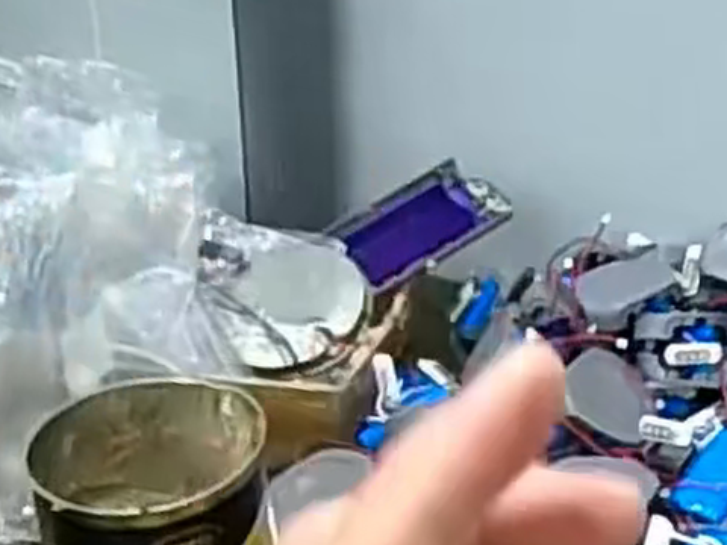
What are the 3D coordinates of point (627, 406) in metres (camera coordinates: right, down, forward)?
(0.182, 0.092, 0.787)

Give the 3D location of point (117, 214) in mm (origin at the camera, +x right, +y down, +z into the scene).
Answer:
(-154, -37, 743)

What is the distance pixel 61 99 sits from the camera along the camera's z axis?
3.512 feet

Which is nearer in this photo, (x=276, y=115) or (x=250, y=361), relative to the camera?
(x=250, y=361)

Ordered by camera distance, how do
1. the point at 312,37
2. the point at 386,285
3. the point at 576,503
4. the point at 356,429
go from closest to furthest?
1. the point at 576,503
2. the point at 356,429
3. the point at 386,285
4. the point at 312,37

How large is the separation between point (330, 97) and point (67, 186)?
1.099 feet

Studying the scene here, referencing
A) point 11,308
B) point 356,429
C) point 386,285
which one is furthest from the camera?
point 386,285

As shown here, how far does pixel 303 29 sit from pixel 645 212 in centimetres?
34.9

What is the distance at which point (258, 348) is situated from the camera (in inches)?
31.59

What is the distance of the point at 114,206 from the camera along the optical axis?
29.13 inches

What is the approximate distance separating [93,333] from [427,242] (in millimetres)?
263

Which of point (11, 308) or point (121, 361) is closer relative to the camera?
point (11, 308)

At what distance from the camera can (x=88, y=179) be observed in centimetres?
71.1

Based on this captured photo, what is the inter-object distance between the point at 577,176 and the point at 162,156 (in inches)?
14.43

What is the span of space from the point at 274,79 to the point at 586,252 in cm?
29.2

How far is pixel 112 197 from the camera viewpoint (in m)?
0.74

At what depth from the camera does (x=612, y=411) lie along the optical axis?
30.86 inches

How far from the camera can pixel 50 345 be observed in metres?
0.70

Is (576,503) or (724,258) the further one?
(724,258)

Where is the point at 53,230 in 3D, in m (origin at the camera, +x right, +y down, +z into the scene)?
(-0.179, -0.025, 0.691)

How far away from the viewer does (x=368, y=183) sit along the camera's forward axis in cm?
102.9

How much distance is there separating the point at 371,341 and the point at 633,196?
1.190 feet

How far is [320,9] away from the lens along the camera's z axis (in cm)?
93.7
